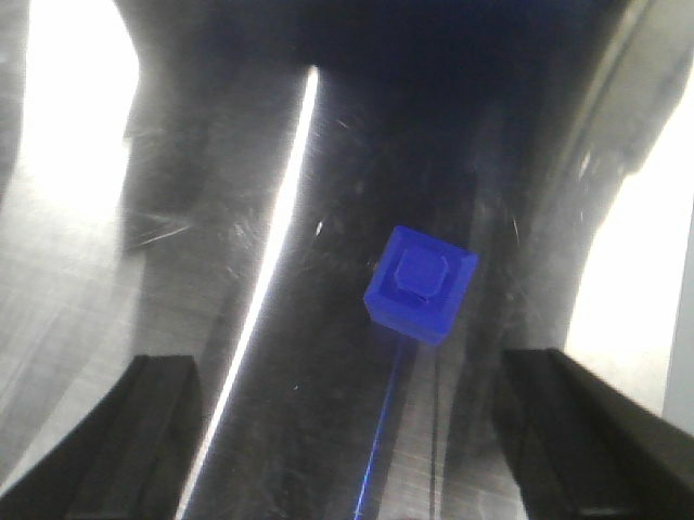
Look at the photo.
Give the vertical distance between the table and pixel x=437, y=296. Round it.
~6 centimeters

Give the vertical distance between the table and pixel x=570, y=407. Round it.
~22 centimeters

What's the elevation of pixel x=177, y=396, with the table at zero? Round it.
~22 centimeters

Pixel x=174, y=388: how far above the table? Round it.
~22 centimeters

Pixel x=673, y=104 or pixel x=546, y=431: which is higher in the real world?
pixel x=546, y=431

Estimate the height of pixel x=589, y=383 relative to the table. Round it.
~22 centimeters

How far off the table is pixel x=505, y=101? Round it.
~0 centimeters

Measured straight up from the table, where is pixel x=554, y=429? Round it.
~22 centimeters

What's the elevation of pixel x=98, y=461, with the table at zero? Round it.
~24 centimeters

